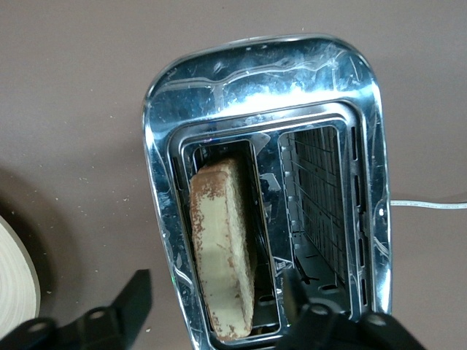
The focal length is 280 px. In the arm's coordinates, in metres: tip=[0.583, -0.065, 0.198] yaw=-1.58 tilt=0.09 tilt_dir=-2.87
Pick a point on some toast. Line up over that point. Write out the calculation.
Toast: at (223, 247)
Going straight down, the gripper lands at: (216, 278)
Offset right in the image ≈ 0.005 m
Offset up in the image ≈ 0.029 m
Image right, in the arm's axes = (cos(yaw), sin(yaw)) = (cos(-1.58), sin(-1.58)) = (-0.009, -1.000)
Image up, in the arm's axes = (-sin(yaw), cos(yaw)) = (1.000, -0.009)
Move = offset right × image right + offset up × image up = 0.005 × (-0.009, -1.000) + 0.029 × (1.000, -0.009) = (0.029, -0.005) m
New position = tip + move = (0.583, -0.065) + (0.029, -0.005) = (0.612, -0.070) m
Length of the move = √(0.029² + (-0.005)²) = 0.029 m
Lined up already (within 0.02 m)? 0.029 ≥ 0.02, so no
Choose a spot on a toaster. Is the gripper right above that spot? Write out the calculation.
Toaster: at (263, 87)
Going straight down, the gripper lands at: (216, 278)
Offset right in the image ≈ 0.029 m
Offset up in the image ≈ 0.109 m
Image right, in the arm's axes = (cos(yaw), sin(yaw)) = (cos(-1.58), sin(-1.58)) = (-0.009, -1.000)
Image up, in the arm's axes = (-sin(yaw), cos(yaw)) = (1.000, -0.009)
Move = offset right × image right + offset up × image up = 0.029 × (-0.009, -1.000) + 0.109 × (1.000, -0.009) = (0.109, -0.030) m
New position = tip + move = (0.583, -0.065) + (0.109, -0.030) = (0.692, -0.095) m
Length of the move = √(0.109² + (-0.030)²) = 0.113 m
Lined up (within 0.02 m)? 0.113 ≥ 0.02, so no
